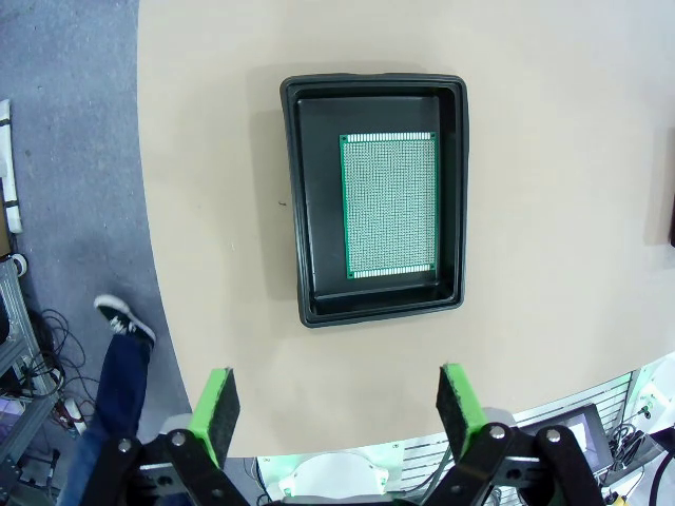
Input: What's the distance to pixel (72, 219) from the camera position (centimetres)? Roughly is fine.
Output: about 106 centimetres
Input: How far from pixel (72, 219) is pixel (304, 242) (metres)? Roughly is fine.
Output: about 1.17 metres
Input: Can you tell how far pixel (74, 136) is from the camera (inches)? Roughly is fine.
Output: about 38 inches
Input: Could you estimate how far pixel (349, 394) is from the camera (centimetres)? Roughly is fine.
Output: about 36 centimetres
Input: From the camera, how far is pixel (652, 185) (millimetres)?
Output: about 344 millimetres
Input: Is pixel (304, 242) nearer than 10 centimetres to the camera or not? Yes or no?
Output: no
